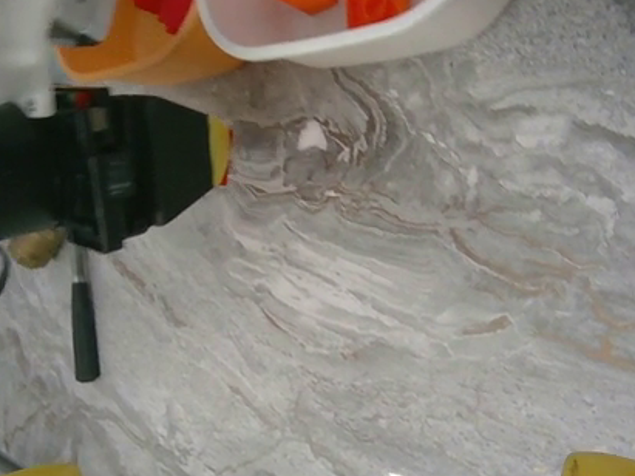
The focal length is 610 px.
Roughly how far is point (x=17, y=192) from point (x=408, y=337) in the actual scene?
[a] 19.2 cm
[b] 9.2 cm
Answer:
[a] 19.2 cm
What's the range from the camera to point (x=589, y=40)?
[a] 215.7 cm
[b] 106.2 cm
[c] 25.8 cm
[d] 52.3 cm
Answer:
[c] 25.8 cm
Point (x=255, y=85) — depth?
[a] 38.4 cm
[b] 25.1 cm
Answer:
[a] 38.4 cm
